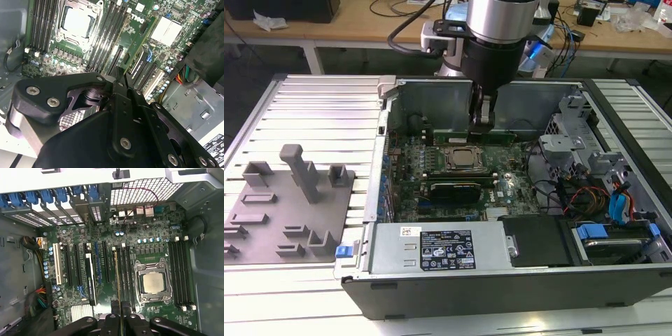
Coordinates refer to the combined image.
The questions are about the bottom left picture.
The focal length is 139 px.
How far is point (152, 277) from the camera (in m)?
0.295
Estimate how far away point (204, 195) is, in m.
0.201
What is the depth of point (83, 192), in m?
0.189
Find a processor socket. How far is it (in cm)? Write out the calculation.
Position in the image: (153, 282)
Edge pixels: (151, 263), (155, 301)
Span in the image = √((155 − 151)² + (301 − 263)²) = 38 px
True span ≈ 8.1 cm
Distance from the camera = focal length × true span / span in the image = 139 × 8.1 / 38 = 29.6 cm
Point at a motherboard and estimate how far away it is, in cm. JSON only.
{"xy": [70, 237], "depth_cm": 30.0}
